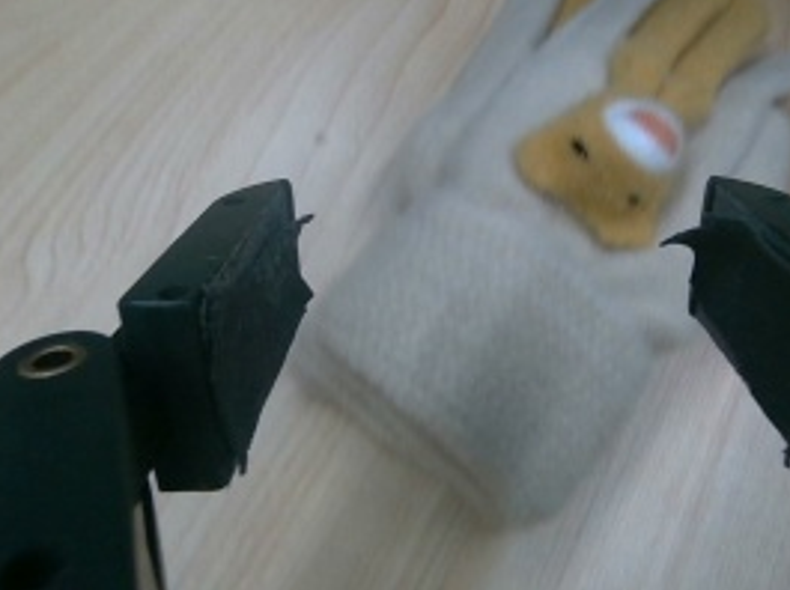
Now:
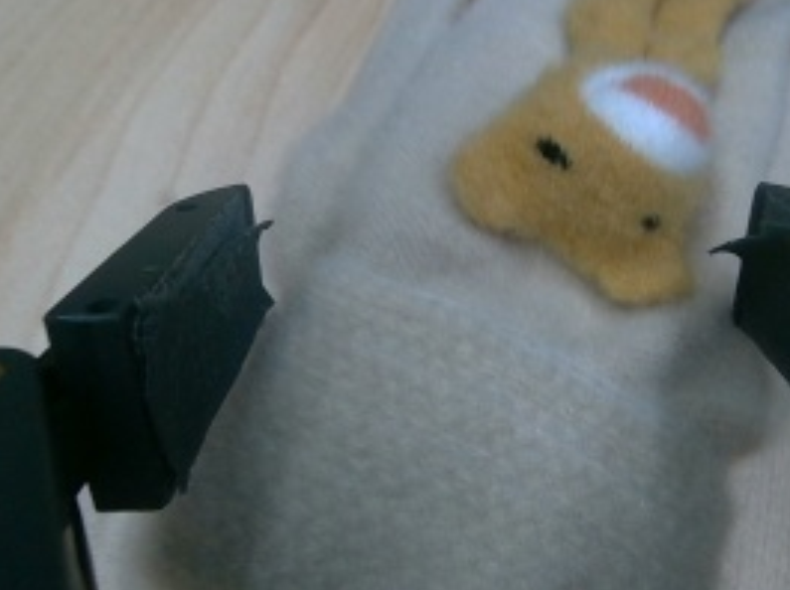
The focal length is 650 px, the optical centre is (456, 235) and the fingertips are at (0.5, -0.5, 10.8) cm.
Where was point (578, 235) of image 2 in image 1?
[588, 200]
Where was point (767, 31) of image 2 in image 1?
[756, 87]
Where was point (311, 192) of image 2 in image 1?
[428, 150]
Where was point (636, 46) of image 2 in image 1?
[652, 87]
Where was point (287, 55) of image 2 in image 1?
[411, 50]
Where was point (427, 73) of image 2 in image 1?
[512, 83]
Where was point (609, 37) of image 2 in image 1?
[635, 78]
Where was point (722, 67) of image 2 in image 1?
[715, 108]
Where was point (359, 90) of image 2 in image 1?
[460, 85]
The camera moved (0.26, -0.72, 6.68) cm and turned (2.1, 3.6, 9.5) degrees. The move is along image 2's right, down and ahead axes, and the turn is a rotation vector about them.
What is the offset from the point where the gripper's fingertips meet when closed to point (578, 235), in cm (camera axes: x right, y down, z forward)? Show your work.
Same point in image 1: (588, 200)
Lens distortion: small
Without the rotation = (588, 200) rotated by (-2.1, -3.6, -9.5) degrees = (540, 206)
Disparity in x = 540 − 578 = -38 px
Pixels from centre = 540 − 456 = 84 px
Depth = (focal length × move right − pixels from centre × move ahead) / disparity = (650 × 0.26 − 84 × 6.68) / (-38) = (169 − 561.12) / (-38) = -392.12 / (-38) = 10.3 cm
Right of the camera = (x − centre x) × depth / focal length = (578 − 456) × 10.3 / 650 = 1.9 cm
Down from the camera = (y − centre y) × depth / focal length = (235 − 235) × 10.3 / 650 = 0.0 cm
Offset = (right, down, depth) − fingertips = (1.9, 0.0, 10.3) − (0.5, -0.5, 10.8) = (1.4, 0.5, -0.5) cm
Would the fingertips close on that exact spot? yes
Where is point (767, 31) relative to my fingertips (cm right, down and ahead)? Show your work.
Same point in image 1: (756, 87)
Lens distortion: small
Without the rotation = (756, 87) rotated by (-2.1, -3.6, -9.5) degrees = (680, 73)
Disparity in x = 680 − 767 = -87 px
Pixels from centre = 680 − 456 = 224 px
Depth = (focal length × move right − pixels from centre × move ahead) / disparity = (650 × 0.26 − 224 × 6.68) / (-87) = (169 − 1496.32) / (-87) = -1327.32 / (-87) = 15.3 cm
Right of the camera = (x − centre x) × depth / focal length = (767 − 456) × 15.3 / 650 = 7.3 cm
Down from the camera = (y − centre y) × depth / focal length = (31 − 235) × 15.3 / 650 = -4.8 cm
Offset = (right, down, depth) − fingertips = (7.3, -4.8, 15.3) − (0.5, -0.5, 10.8) = (6.8, -4.3, 4.5) cm
Would the fingertips close on that exact spot? no
